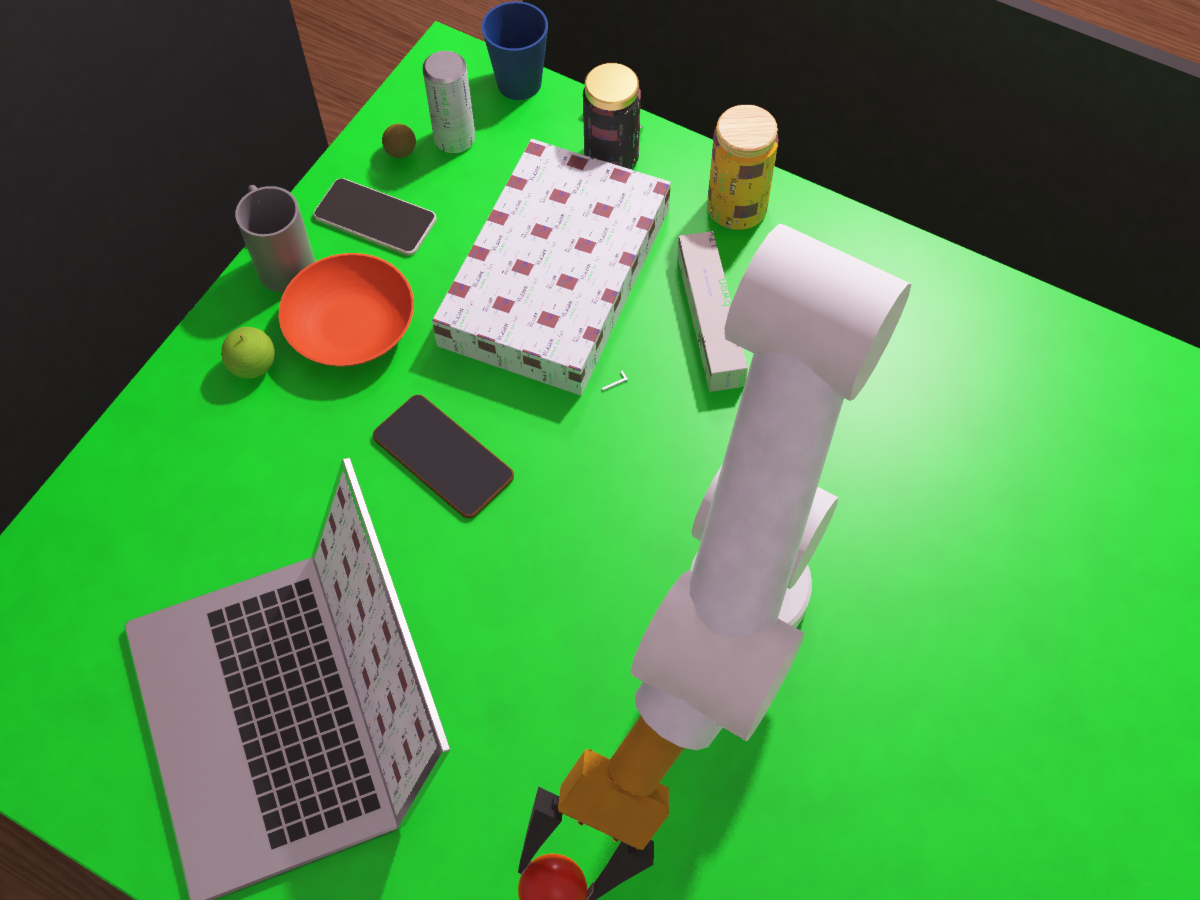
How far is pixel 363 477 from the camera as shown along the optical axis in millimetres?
1574

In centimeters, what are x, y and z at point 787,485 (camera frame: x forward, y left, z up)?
(105.8, -14.1, -2.7)

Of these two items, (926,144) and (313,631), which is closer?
(313,631)

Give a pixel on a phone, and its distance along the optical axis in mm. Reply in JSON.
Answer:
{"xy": [375, 216], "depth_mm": 1736}

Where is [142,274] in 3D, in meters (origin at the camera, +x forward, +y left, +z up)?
(2.041, 0.664, 0.255)

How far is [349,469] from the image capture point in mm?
1365

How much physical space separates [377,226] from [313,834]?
74.1 centimetres

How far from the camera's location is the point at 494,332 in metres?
1.598

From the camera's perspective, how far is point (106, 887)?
2.003 m

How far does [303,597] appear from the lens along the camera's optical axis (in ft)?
4.895

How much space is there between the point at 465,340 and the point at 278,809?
0.556 meters

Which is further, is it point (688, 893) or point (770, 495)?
point (688, 893)

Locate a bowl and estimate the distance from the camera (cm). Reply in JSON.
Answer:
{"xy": [346, 309], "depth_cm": 167.6}

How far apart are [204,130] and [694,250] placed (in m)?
0.797

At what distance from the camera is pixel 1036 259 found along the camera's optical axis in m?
2.012

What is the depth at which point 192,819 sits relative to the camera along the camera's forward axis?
138.3 centimetres

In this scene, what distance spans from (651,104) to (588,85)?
1.742 ft

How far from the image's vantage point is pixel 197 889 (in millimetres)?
1351

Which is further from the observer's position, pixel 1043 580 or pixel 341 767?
pixel 1043 580
